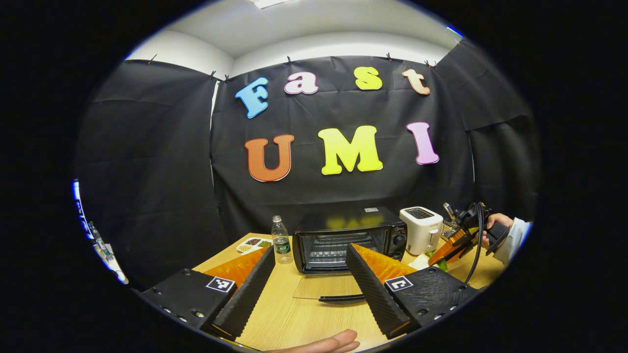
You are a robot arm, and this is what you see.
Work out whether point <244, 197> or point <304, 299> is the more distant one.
Point <244, 197>

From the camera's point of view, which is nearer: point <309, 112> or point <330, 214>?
Point <330, 214>

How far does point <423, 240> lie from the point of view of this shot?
About 37.9cm

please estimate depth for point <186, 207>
About 66.2cm

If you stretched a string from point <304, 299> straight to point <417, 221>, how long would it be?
About 43.2cm

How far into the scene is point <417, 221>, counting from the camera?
About 40.9cm

